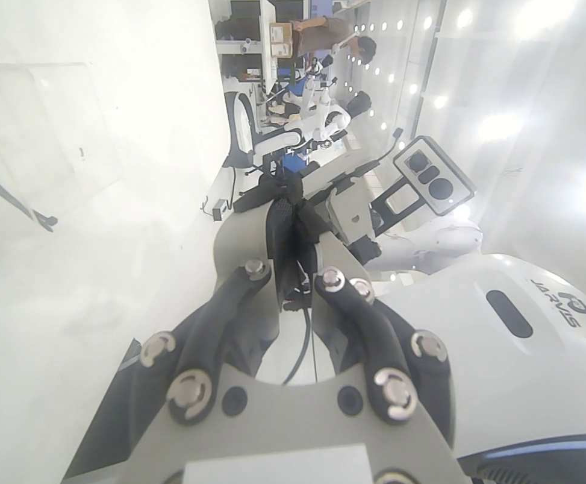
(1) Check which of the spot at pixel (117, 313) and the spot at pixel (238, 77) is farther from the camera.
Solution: the spot at pixel (238, 77)
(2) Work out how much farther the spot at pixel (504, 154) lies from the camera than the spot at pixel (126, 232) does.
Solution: 381 centimetres
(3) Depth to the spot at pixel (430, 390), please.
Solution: 7 centimetres
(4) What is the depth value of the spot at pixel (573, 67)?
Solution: 310 centimetres
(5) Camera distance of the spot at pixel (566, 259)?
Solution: 364 centimetres
